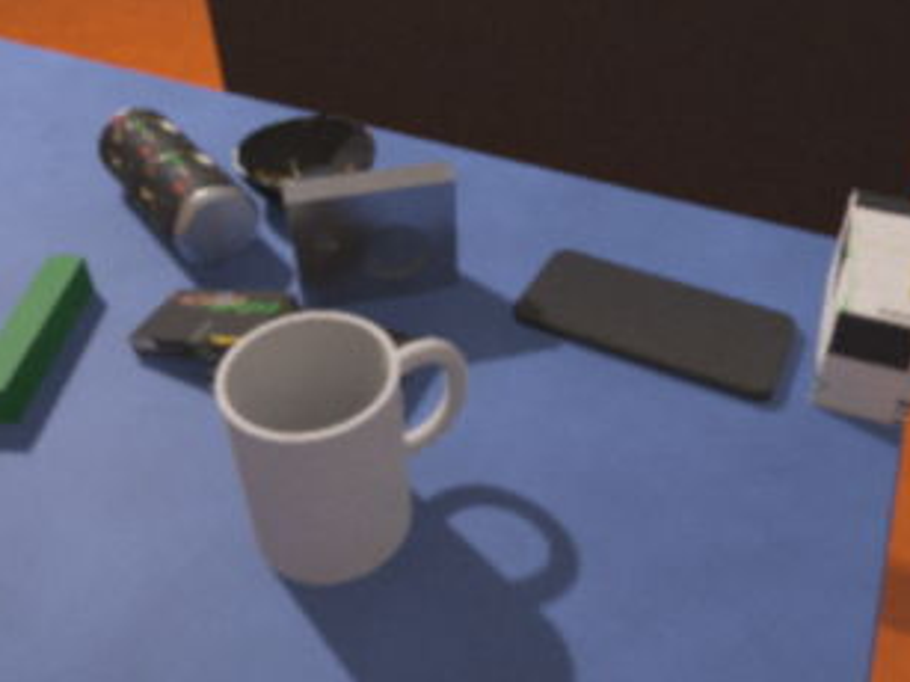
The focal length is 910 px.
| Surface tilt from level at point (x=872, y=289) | 0° |
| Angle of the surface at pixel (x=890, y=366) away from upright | 0° |
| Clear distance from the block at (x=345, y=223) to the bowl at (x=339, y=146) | 6 cm |
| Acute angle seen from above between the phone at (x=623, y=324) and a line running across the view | 29° |
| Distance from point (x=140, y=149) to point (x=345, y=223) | 17 cm |
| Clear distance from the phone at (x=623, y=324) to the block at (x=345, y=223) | 4 cm |
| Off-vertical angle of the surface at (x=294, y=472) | 0° |
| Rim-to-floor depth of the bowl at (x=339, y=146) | 3 cm |
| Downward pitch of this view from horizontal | 43° |
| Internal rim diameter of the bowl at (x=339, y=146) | 9 cm |
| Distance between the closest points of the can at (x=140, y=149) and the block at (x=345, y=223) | 5 cm |
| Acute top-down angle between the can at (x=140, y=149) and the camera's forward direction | 36° |
